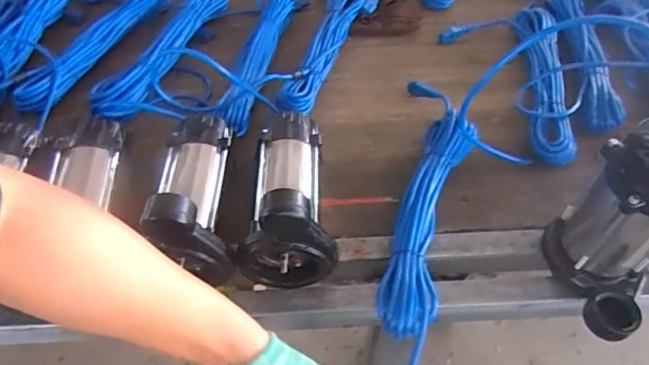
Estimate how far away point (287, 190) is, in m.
0.606
